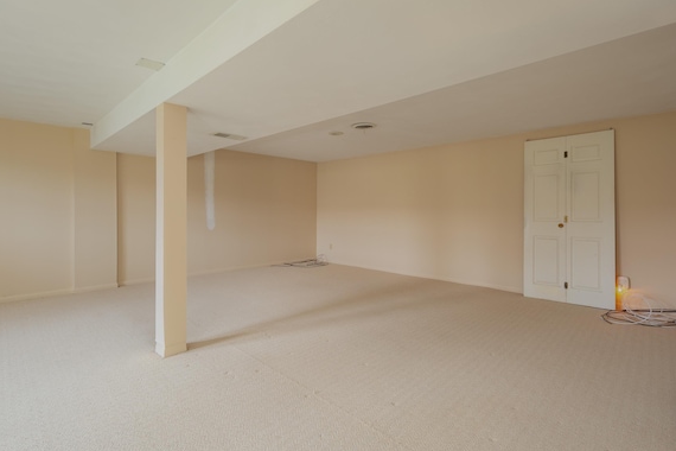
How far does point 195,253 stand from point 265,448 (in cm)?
529

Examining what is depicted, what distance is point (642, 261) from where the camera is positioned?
4192mm

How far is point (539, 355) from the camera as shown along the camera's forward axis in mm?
2914

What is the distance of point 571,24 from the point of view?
1.72 m

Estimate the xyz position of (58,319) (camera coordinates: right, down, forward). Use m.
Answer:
(-3.14, 1.06, 3.88)

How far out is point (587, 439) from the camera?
1.83 metres

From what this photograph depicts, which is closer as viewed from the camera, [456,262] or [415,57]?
[415,57]

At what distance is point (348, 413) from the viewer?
2076mm

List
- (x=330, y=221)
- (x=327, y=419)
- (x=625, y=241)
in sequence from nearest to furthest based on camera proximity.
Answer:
1. (x=327, y=419)
2. (x=625, y=241)
3. (x=330, y=221)

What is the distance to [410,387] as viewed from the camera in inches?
94.2

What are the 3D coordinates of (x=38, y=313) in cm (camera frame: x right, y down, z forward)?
(-355, 105, 409)

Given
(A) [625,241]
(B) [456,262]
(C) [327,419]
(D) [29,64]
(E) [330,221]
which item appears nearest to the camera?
(C) [327,419]

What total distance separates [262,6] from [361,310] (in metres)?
3.34

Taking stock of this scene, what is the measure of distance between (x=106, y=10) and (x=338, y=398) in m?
2.81

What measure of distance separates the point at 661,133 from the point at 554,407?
12.4 ft

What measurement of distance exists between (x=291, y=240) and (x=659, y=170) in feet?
20.8

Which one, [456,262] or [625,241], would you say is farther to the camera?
[456,262]

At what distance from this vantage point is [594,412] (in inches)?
81.8

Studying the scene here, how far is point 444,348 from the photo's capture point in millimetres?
3075

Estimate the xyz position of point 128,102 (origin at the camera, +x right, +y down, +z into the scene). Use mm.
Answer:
(-2169, -1270, 3633)

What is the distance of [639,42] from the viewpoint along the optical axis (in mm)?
2382

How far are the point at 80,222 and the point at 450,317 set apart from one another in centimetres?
539
